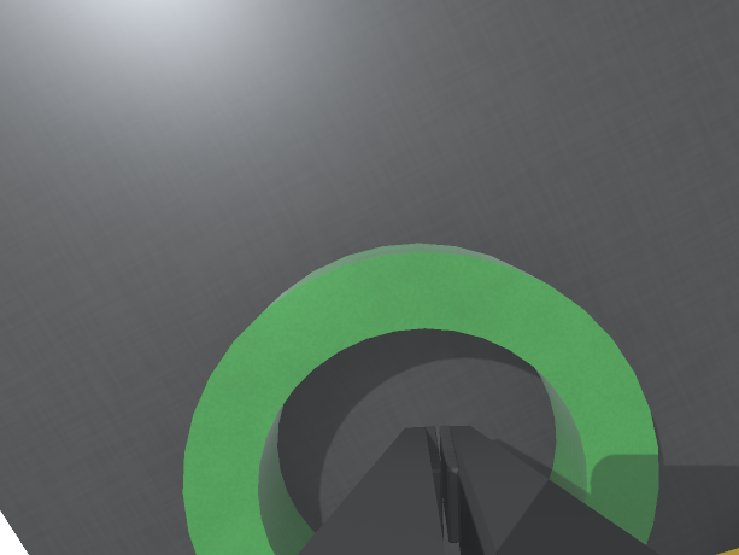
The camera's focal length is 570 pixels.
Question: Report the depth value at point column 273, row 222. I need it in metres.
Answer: 0.147

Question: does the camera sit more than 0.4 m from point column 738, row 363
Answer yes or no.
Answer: no

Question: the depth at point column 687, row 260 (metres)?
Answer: 0.145

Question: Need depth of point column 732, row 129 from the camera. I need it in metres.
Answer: 0.140

